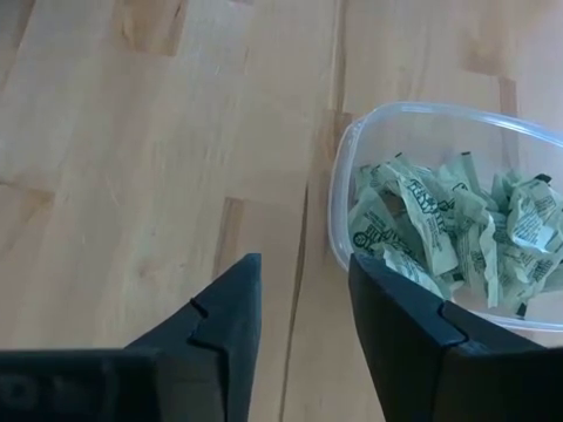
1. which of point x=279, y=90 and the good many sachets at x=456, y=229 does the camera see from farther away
point x=279, y=90
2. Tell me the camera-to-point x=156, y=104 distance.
217 mm
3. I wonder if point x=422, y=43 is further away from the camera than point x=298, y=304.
yes
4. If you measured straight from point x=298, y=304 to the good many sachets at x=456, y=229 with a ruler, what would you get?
86 mm
